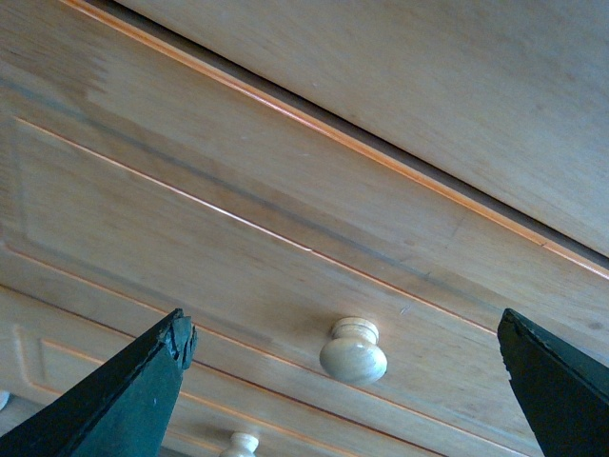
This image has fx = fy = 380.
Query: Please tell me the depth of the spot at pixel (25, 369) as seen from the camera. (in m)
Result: 0.240
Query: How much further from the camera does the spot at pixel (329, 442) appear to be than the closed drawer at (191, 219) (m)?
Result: 0.097
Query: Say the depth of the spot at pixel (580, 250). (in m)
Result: 0.114
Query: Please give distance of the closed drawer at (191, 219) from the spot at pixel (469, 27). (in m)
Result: 0.099
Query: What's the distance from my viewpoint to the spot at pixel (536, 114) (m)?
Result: 0.088
